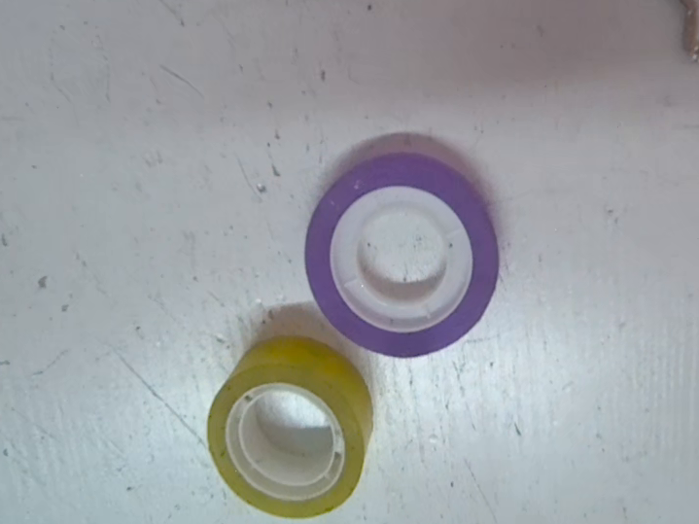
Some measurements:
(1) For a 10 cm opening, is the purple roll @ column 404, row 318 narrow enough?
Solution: yes
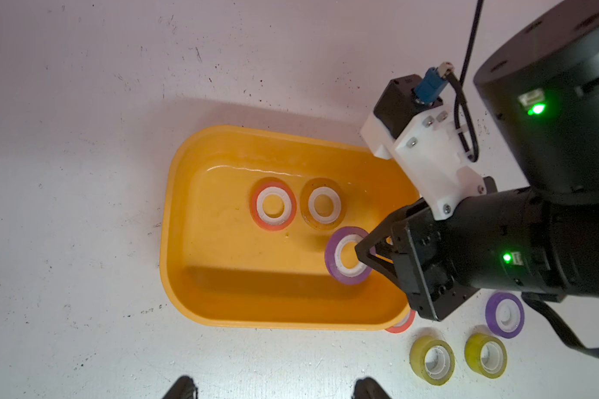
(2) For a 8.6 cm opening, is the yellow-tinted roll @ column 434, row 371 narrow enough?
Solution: yes
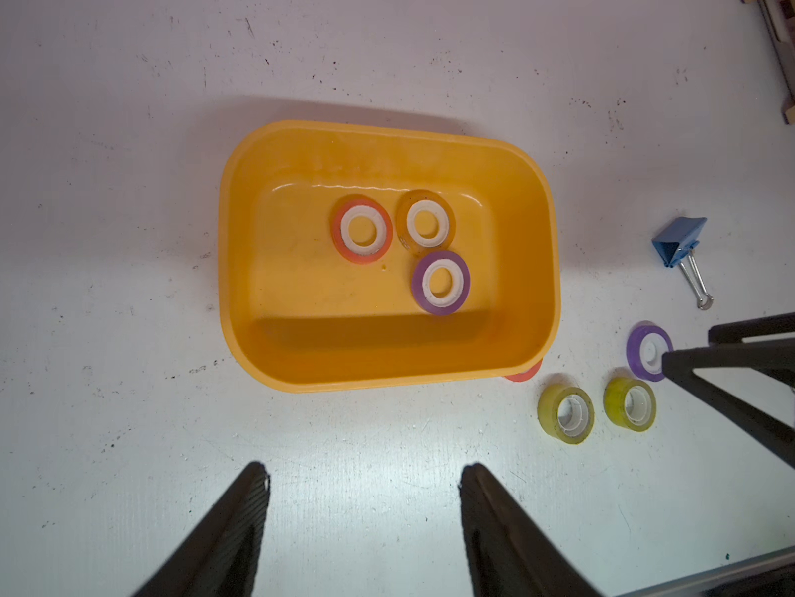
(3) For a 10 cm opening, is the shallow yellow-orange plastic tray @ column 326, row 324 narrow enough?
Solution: no
